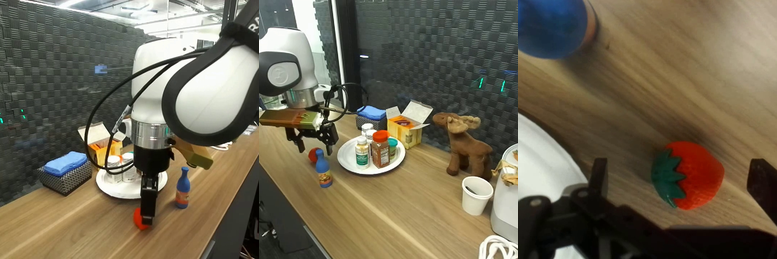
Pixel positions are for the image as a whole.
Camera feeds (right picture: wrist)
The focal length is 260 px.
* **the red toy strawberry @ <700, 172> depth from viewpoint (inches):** 6
